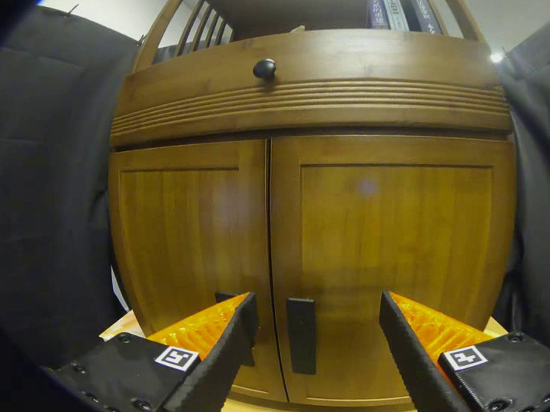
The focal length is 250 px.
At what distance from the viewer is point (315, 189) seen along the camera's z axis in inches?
9.38

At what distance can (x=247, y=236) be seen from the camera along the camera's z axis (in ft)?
0.880

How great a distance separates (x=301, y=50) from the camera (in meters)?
0.232

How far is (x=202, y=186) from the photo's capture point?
277 mm

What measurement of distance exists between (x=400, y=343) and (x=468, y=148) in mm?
218

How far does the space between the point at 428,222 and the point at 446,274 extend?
73 millimetres

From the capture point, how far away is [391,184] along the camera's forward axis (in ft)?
0.706

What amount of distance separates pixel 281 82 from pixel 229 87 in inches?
2.58

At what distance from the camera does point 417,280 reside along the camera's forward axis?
217mm

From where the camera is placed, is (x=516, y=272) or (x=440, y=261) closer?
(x=440, y=261)

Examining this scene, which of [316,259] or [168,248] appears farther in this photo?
[168,248]

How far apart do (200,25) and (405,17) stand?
51.5cm

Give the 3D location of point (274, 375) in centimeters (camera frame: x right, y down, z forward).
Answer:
(-1.7, 30.2, 30.0)

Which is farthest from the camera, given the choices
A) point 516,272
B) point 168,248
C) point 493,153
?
point 516,272

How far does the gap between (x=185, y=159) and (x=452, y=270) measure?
1.103 feet

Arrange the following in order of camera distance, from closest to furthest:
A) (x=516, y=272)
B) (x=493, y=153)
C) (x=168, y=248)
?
(x=493, y=153) → (x=168, y=248) → (x=516, y=272)

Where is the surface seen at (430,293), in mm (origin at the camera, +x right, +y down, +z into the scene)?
(165, 114, 214)

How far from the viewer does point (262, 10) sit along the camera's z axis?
19.91 inches

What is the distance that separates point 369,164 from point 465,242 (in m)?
0.142

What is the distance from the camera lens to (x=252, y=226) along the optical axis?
0.265 meters

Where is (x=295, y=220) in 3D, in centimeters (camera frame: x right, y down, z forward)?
(2.0, 1.7, 24.8)

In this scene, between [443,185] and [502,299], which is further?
[502,299]

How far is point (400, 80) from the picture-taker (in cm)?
20.1
